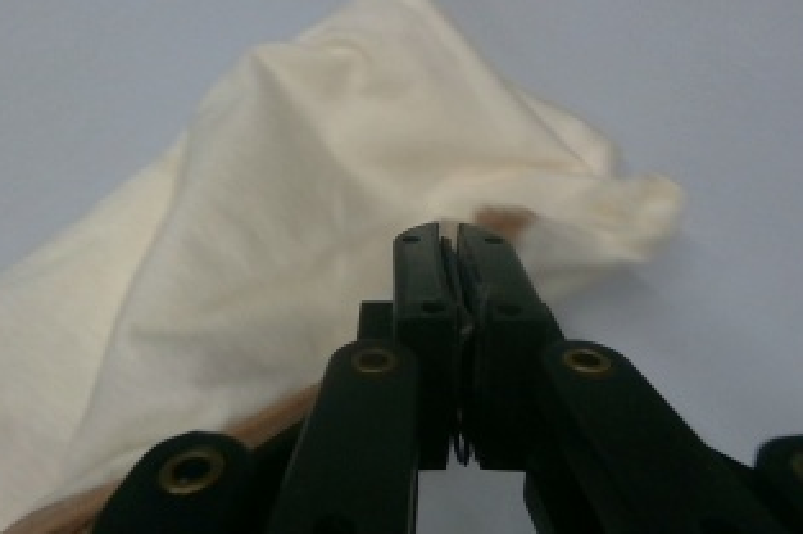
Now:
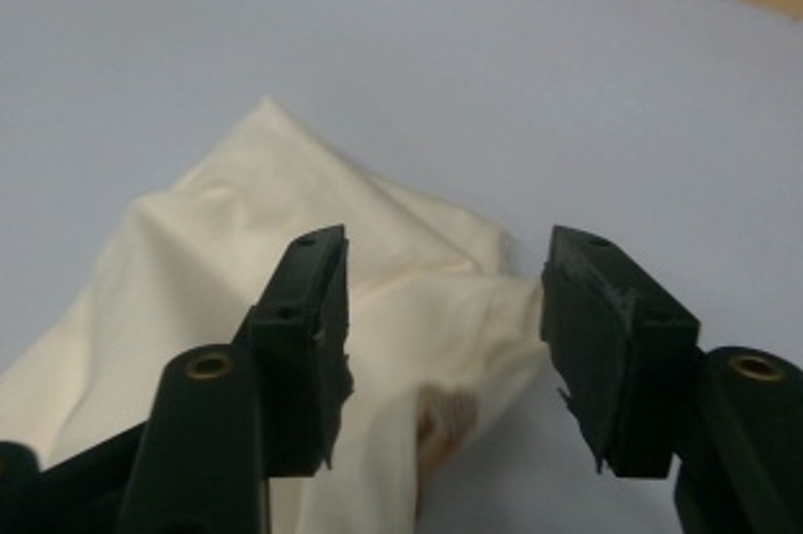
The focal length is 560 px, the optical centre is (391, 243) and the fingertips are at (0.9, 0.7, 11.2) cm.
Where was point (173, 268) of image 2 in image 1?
[280, 119]
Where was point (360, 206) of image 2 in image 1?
[482, 91]
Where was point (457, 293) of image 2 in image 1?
[564, 190]
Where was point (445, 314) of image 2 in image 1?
[554, 206]
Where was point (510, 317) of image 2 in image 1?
[616, 219]
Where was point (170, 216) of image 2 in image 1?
[286, 69]
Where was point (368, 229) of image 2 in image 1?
[487, 115]
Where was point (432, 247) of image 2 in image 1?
[546, 146]
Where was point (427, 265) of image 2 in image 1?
[539, 162]
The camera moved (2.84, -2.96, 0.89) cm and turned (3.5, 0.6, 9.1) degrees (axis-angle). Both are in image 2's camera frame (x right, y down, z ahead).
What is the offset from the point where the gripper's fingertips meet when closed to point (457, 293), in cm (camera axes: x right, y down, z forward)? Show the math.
Match in image 1: (564, 190)
Lens distortion: small
Without the rotation = (564, 190) rotated by (-3.5, -0.6, -9.1) degrees = (549, 198)
Shift in y = 198 − 293 = -95 px
Pixels from centre = 198 − 243 = -45 px
Depth = (focal length × move down − pixels from centre × move ahead) / shift = (560 × (-2.96) − (-45) × 0.89) / (-95) = (-1657.6 − (-40.05)) / (-95) = -1617.55 / (-95) = 17.0 cm
Right of the camera = (x − centre x) × depth / focal length = (457 − 391) × 17.0 / 560 = 2.0 cm
Down from the camera = (y − centre y) × depth / focal length = (293 − 243) × 17.0 / 560 = 1.5 cm
From the fingertips = (right, down, depth) − fingertips = (2.0, 1.5, 17.0) − (0.9, 0.7, 11.2) = (1.1, 0.8, 5.8) cm
If I closed now, would that point be between the fingertips? no
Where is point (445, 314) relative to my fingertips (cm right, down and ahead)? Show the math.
Match in image 1: (554, 206)
Lens distortion: small
Without the rotation = (554, 206) rotated by (-3.5, -0.6, -9.1) degrees = (542, 216)
Shift in y = 216 − 314 = -98 px
Pixels from centre = 216 − 243 = -27 px
Depth = (focal length × move down − pixels from centre × move ahead) / shift = (560 × (-2.96) − (-27) × 0.89) / (-98) = (-1657.6 − (-24.03)) / (-98) = -1633.57 / (-98) = 16.7 cm
Right of the camera = (x − centre x) × depth / focal length = (445 − 391) × 16.7 / 560 = 1.6 cm
Down from the camera = (y − centre y) × depth / focal length = (314 − 243) × 16.7 / 560 = 2.1 cm
From the fingertips = (right, down, depth) − fingertips = (1.6, 2.1, 16.7) − (0.9, 0.7, 11.2) = (0.7, 1.4, 5.5) cm
If I closed now, would that point be between the fingertips? no
